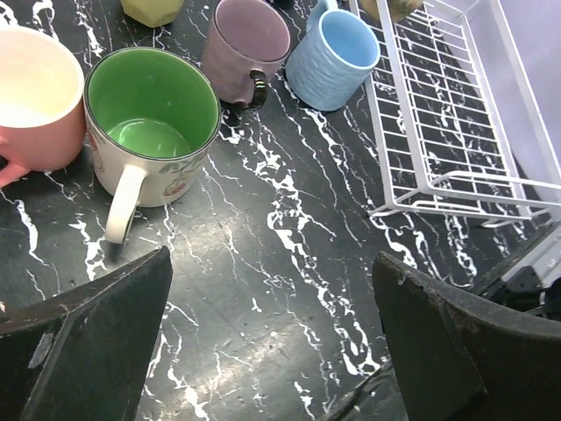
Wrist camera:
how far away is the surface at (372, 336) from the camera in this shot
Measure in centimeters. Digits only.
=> 40.2
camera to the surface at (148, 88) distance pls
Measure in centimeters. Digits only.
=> 31.2
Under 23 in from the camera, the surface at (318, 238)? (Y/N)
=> Y.
